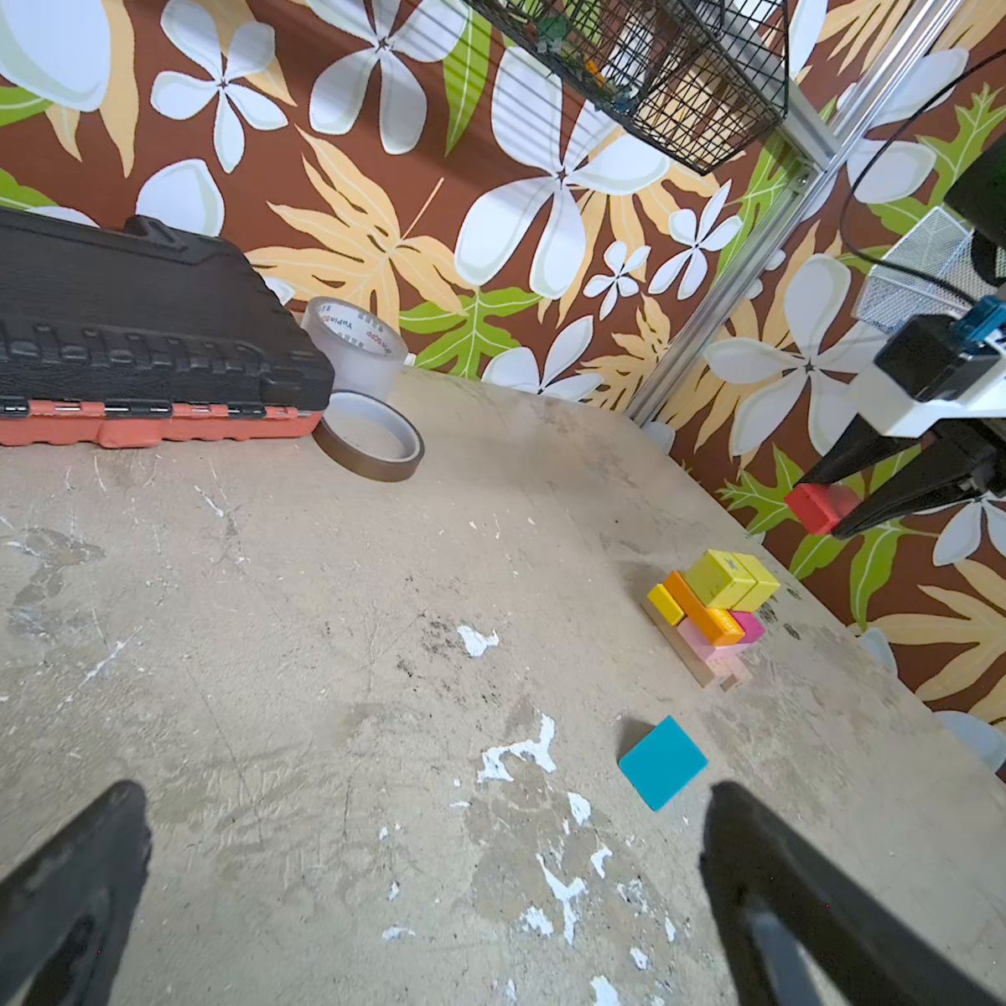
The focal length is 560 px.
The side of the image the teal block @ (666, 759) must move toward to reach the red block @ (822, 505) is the right.
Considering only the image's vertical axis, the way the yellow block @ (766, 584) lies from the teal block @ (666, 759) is up.
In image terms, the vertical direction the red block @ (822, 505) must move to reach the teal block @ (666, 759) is down.
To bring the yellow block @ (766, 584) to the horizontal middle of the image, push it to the left.
